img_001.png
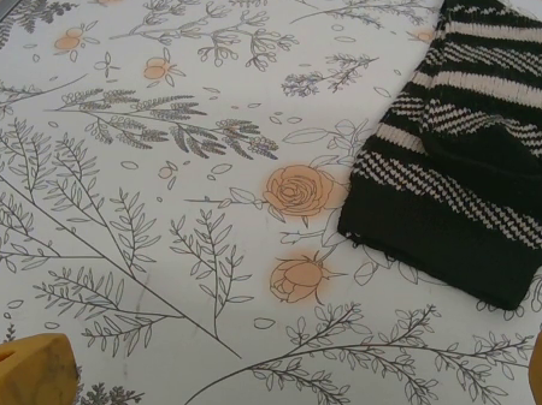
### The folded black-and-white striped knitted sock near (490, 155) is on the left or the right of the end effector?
right

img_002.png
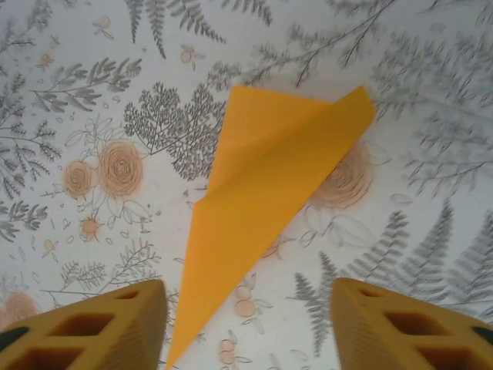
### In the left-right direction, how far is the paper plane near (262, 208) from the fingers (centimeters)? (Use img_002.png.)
right by 0.8 centimeters

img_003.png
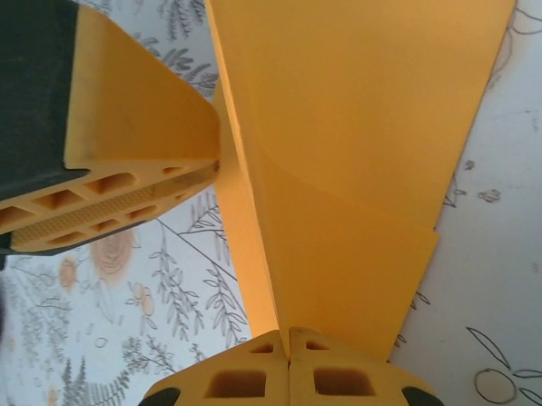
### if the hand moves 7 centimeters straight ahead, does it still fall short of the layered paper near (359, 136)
no

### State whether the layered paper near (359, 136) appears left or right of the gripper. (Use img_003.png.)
right

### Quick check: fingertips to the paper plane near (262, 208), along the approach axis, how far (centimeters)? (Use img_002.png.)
7.7 centimeters

